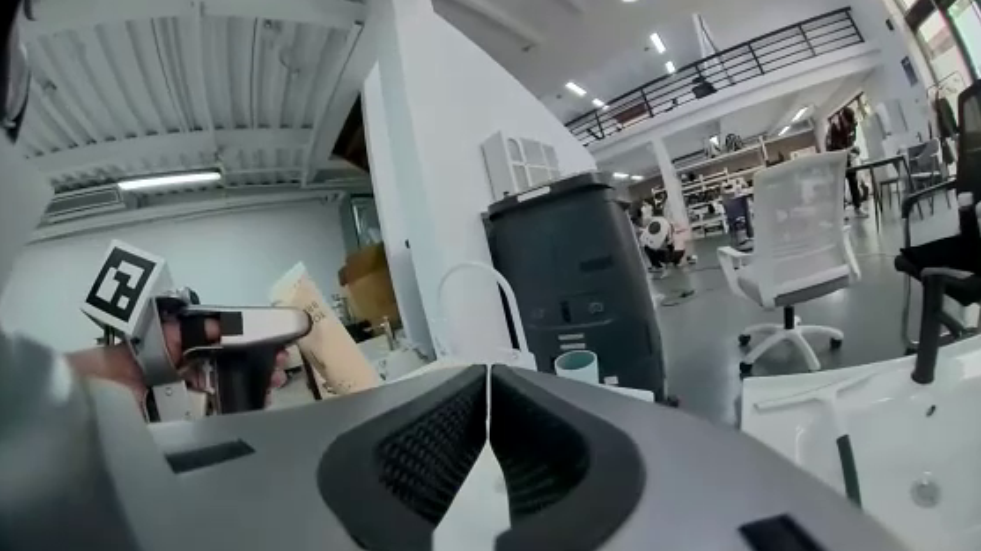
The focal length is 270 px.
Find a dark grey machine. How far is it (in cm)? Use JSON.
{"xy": [564, 245], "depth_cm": 94.0}
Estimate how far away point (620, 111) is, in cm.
523.8
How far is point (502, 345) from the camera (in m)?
1.010
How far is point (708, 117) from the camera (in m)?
3.942
